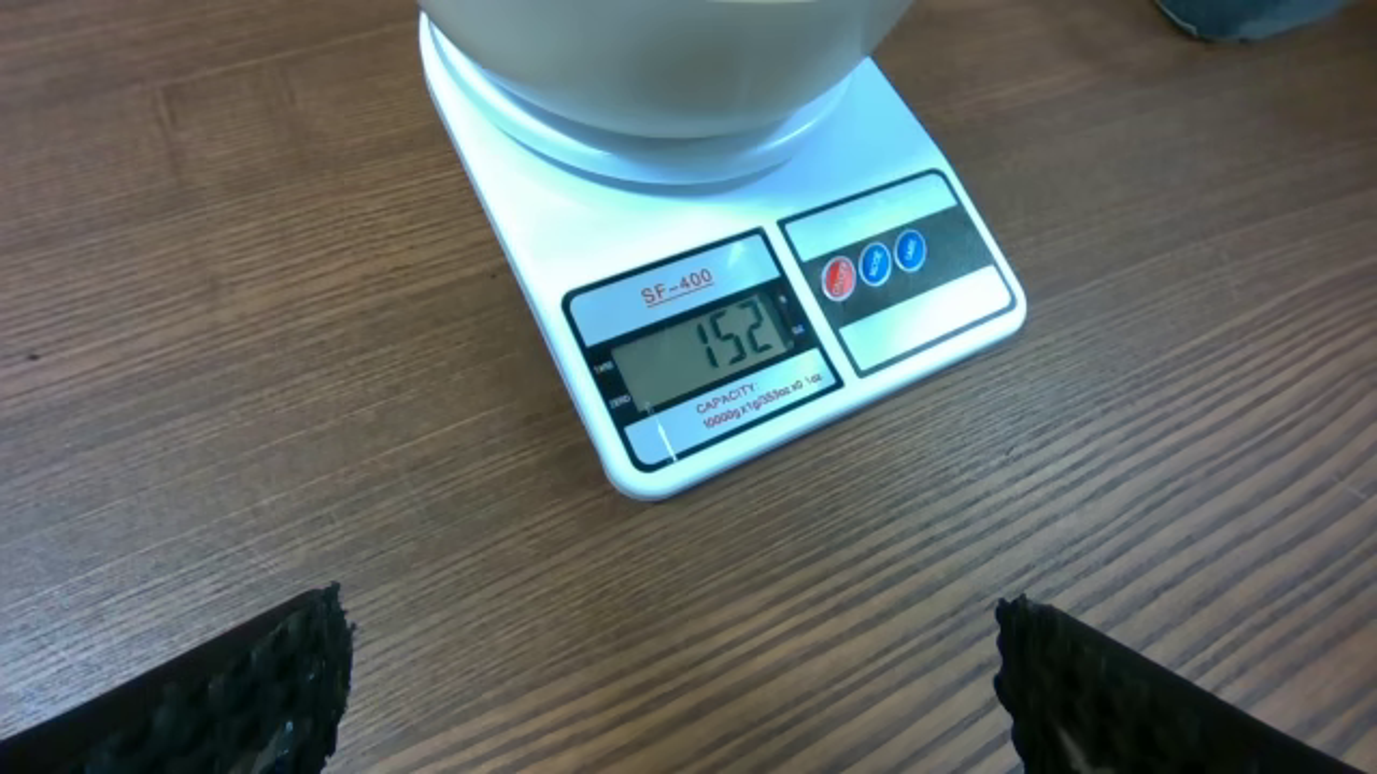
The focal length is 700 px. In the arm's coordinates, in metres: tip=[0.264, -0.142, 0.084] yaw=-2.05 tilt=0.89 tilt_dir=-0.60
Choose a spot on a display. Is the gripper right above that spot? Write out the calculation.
Display: at (715, 345)
Going straight down, the gripper lands at: (633, 666)
Gap right in the image ≈ 0.019 m
Gap up in the image ≈ 0.085 m
Image right, in the arm's axes = (cos(yaw), sin(yaw)) = (cos(-2.05), sin(-2.05)) = (-0.461, -0.887)
Image up, in the arm's axes = (-sin(yaw), cos(yaw)) = (0.887, -0.461)
Move = gap right * image right + gap up * image up = 0.019 * (-0.461, -0.887) + 0.085 * (0.887, -0.461) = (0.067, -0.056) m
New position = tip + move = (0.264, -0.142) + (0.067, -0.056) = (0.331, -0.198) m
Distance to move = sqrt(0.067^2 + (-0.056)^2) = 0.087 m
Lined up (within 0.02 m)? 0.087 >= 0.02, so no
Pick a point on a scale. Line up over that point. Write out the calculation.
Scale: at (762, 271)
Going straight down, the gripper lands at: (633, 666)
Gap right in the image ≈ 0.033 m
Gap up in the image ≈ 0.110 m
Image right, in the arm's axes = (cos(yaw), sin(yaw)) = (cos(-2.05), sin(-2.05)) = (-0.461, -0.887)
Image up, in the arm's axes = (-sin(yaw), cos(yaw)) = (0.887, -0.461)
Move = gap right * image right + gap up * image up = 0.033 * (-0.461, -0.887) + 0.110 * (0.887, -0.461) = (0.082, -0.080) m
New position = tip + move = (0.264, -0.142) + (0.082, -0.080) = (0.346, -0.222) m
Distance to move = sqrt(0.082^2 + (-0.080)^2) = 0.115 m
Lined up already (within 0.02 m)? 0.115 >= 0.02, so no
